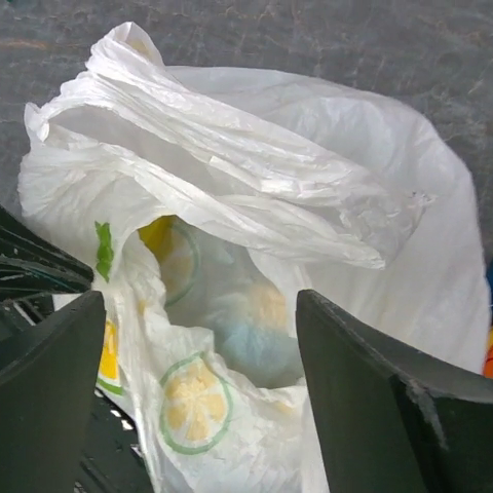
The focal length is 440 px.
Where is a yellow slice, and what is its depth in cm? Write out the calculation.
Position in the image: (195, 410)
Opposite edges: (196, 353), (196, 453)
Apparent size = 453 − 353 = 100 px
Real size ≈ 5.7 cm
Distance = focal length × real size / apparent size = 440 × 5.7 / 100 = 25.1 cm
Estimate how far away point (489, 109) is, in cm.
28.1
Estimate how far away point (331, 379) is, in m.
0.11
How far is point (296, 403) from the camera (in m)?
0.25
